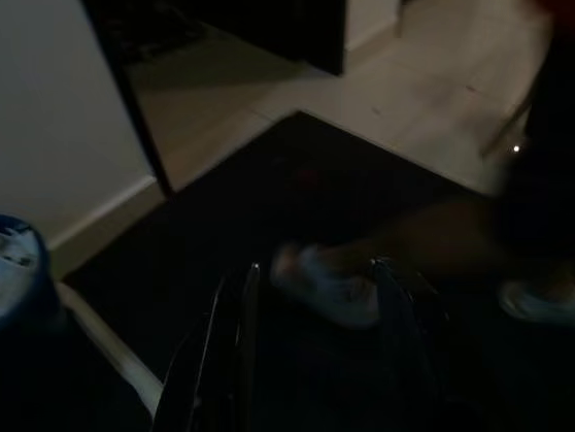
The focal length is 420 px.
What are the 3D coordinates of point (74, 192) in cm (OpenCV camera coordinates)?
(-47.4, -5.3, 92.3)

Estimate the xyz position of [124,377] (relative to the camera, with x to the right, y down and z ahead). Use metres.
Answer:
(-0.329, 0.326, 0.835)

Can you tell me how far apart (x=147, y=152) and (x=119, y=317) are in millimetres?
388

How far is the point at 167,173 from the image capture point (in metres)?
1.198

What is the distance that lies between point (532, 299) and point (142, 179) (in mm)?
932

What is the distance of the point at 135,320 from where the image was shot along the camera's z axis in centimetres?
90.5

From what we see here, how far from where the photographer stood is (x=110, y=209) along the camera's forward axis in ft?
3.280

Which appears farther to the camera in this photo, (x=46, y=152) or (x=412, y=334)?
(x=46, y=152)

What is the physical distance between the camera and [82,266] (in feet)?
3.274

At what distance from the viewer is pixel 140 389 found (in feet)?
2.688

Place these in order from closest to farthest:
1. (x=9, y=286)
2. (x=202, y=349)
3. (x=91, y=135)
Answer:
(x=202, y=349) < (x=9, y=286) < (x=91, y=135)

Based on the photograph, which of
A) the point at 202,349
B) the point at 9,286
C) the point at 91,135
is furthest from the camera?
the point at 91,135

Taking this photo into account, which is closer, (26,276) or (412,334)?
(412,334)

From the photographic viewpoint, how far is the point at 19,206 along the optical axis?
851 mm

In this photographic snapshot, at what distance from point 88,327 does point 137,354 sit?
0.447 feet

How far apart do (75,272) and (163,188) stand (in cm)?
29.4

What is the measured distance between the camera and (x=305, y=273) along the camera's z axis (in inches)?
34.45

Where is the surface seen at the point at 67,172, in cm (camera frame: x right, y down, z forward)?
(-47.3, -9.3, 89.0)

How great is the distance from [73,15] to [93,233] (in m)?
0.475

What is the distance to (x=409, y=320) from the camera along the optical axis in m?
0.081

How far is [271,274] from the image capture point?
3.081 ft

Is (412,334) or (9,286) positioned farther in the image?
(9,286)

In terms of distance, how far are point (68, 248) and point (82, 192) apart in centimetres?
14.0
